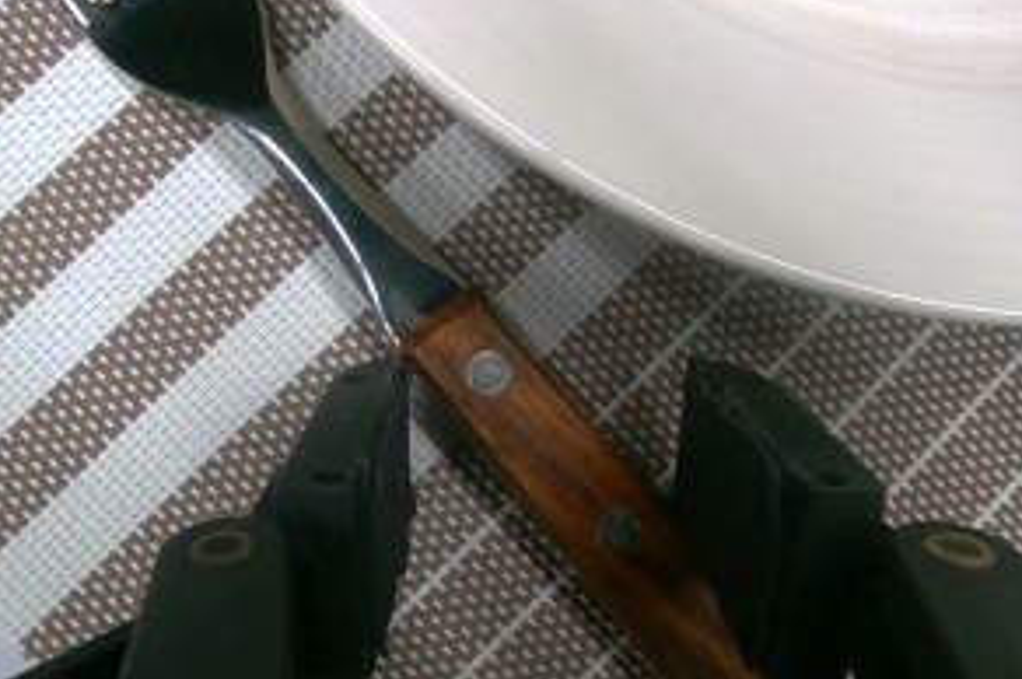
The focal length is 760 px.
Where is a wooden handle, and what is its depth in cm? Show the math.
Pixel: (572, 477)
Edge pixels: (603, 604), (678, 542)
Span in pixels = √((678 - 603)² + (604 - 542)²) = 97 px
Real span ≈ 1.2 cm
Distance from the camera = focal length × real span / span in pixels = 760 × 1.2 / 97 = 9.4 cm
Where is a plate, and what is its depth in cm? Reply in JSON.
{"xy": [936, 148], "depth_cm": 8.6}
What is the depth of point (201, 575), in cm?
6.3
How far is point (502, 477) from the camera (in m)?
0.106
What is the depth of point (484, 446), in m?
0.096
